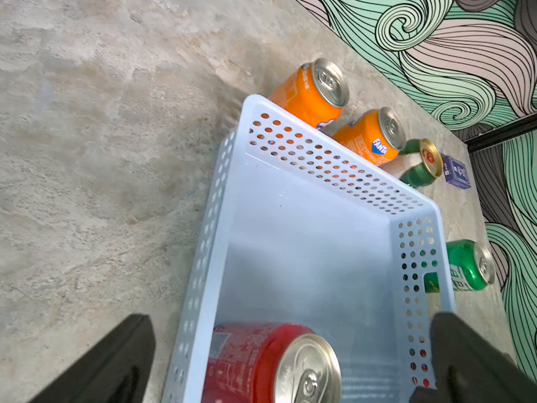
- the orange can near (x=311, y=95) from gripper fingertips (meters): 0.226
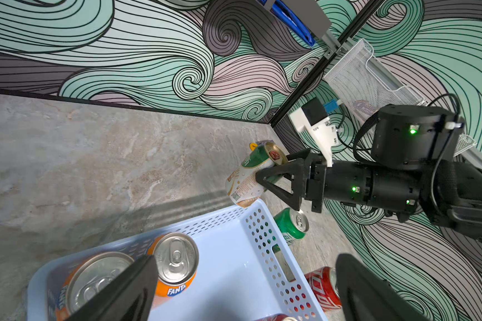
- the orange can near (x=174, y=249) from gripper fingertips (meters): 0.158
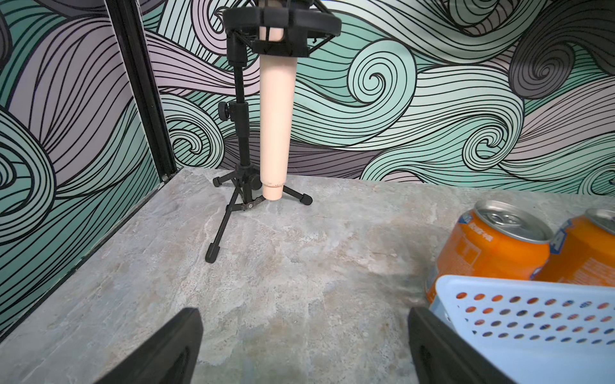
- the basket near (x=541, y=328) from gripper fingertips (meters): 0.239
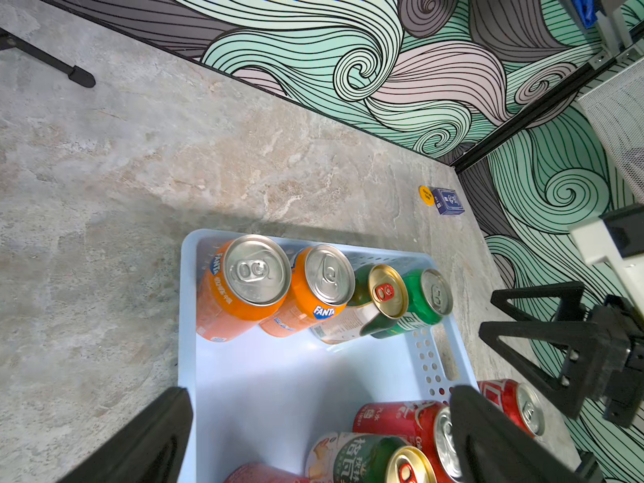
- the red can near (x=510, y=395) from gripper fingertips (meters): 0.352
